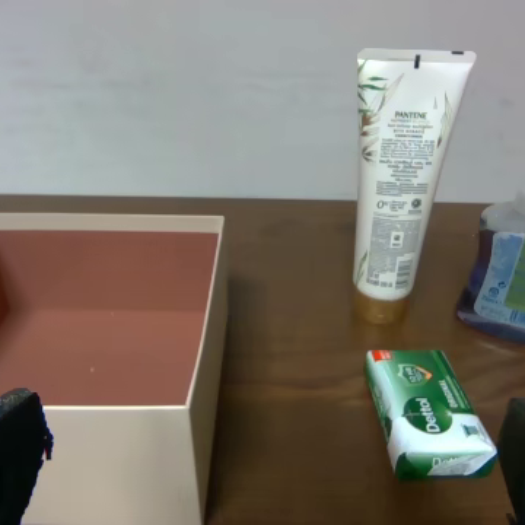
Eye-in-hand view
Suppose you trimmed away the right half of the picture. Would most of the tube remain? no
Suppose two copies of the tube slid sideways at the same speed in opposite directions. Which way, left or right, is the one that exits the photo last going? left
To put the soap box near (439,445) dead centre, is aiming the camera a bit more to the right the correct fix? yes
